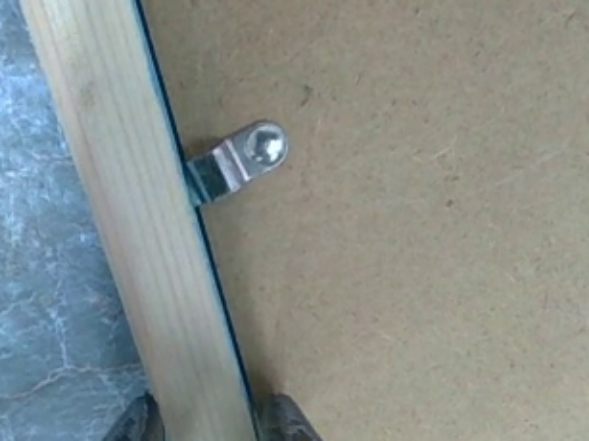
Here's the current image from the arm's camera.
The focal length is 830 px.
Question: I need to know: is the spot at column 467, row 209 over 70 mm from the camera? Write 1 for yes and 0 for no.
Answer: 1

Question: I need to know: is the spot at column 484, row 119 over 200 mm from the camera? Write 1 for yes and 0 for no.
Answer: 0

Question: I need to know: is the spot at column 156, row 292 over 200 mm from the camera? Write 1 for yes and 0 for no.
Answer: 0

Question: I need to know: is the spot at column 388, row 371 over 200 mm from the camera? Write 1 for yes and 0 for no.
Answer: 0

